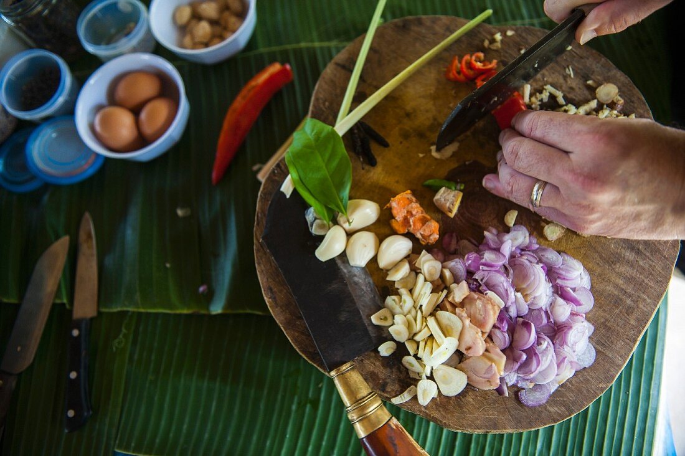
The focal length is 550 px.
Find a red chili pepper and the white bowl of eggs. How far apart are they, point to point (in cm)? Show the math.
Red chili pepper: at (247, 114), depth ≈ 54.7 cm
White bowl of eggs: at (132, 108), depth ≈ 54.5 cm
Gap in the image plane ≈ 11.4 cm
Depth gap = 54.7 - 54.5 = 0.2 cm
Distance = √(gap in the image plane² + depth gap²) = √(11.4² + 0.2²) = 11.4 cm
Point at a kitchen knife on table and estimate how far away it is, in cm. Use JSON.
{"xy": [81, 329], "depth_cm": 51.8}
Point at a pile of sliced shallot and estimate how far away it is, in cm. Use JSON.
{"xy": [529, 307], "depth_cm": 44.0}
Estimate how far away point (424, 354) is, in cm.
42.1
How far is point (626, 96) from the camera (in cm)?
48.8
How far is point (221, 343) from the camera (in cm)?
52.6
